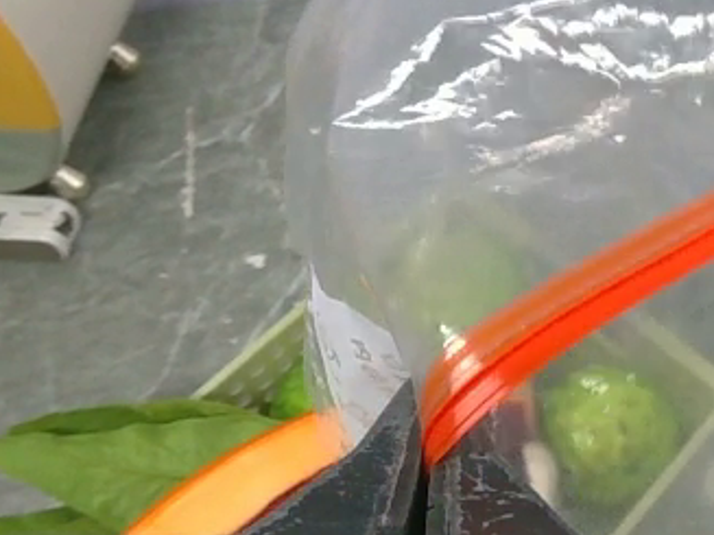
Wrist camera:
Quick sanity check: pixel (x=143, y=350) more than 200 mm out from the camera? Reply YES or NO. YES
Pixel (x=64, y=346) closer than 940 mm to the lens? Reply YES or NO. YES
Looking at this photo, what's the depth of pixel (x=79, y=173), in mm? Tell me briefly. Maybe 633 mm.
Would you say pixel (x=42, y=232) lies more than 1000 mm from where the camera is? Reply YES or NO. NO
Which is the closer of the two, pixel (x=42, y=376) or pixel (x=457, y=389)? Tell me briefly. Pixel (x=457, y=389) is nearer.
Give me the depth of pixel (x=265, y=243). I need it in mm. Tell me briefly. Looks like 605 mm.
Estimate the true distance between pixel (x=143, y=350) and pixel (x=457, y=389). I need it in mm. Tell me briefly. approx 483 mm
